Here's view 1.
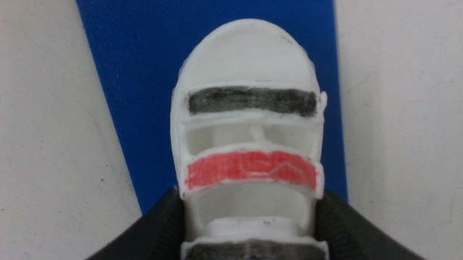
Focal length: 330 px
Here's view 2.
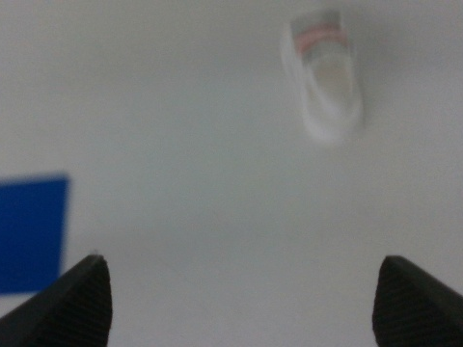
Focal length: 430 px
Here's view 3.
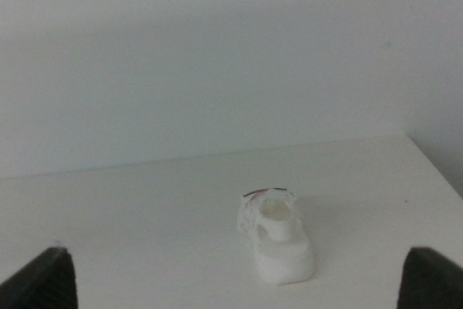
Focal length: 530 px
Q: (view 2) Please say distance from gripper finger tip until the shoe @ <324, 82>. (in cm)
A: Roughly 25.6 cm.
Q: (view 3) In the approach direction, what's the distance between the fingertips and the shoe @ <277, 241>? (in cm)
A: Roughly 26.7 cm.
